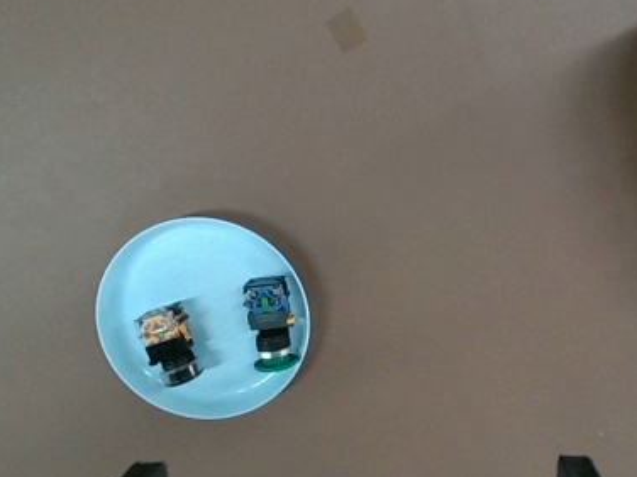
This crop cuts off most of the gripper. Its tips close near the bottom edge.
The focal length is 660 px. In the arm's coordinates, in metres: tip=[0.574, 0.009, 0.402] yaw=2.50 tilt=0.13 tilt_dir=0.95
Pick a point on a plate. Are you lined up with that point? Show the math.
Plate: at (193, 259)
Going straight down, the gripper lands at: (394, 192)
Gap right in the picture ≈ -0.177 m
Gap up in the picture ≈ -0.054 m
Picture right, in the arm's axes = (cos(yaw), sin(yaw)) = (cos(2.50), sin(2.50)) = (-0.801, 0.598)
Picture up, in the arm's axes = (-sin(yaw), cos(yaw)) = (-0.598, -0.801)
Move = gap right × picture right + gap up × picture up = -0.177 × (-0.801, 0.598) + (-0.054) × (-0.598, -0.801) = (0.174, -0.063) m
Goal = tip + move = (0.574, 0.009) + (0.174, -0.063) = (0.748, -0.054) m
Length of the move = √(0.174² + (-0.063)²) = 0.185 m
Lined up (within 0.02 m)? 0.185 ≥ 0.02, so no
